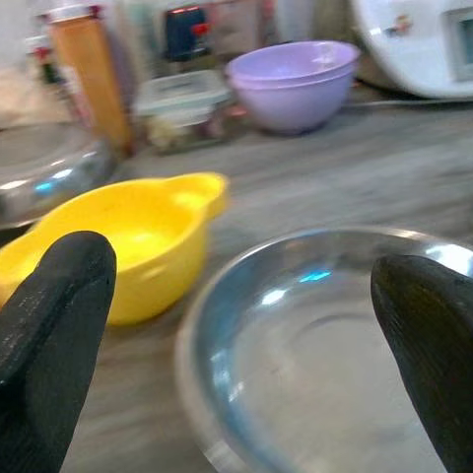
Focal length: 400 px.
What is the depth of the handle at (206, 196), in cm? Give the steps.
Real size: about 3.8 cm
Edges: (171, 196), (227, 196)
Size in pixels = 227 - 171 = 56 px
Depth = focal length * real size / size in pixels = 400 * 3.8 / 56 = 27.1 cm
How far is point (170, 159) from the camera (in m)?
0.469
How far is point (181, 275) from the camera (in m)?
0.232
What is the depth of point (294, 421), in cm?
18.5
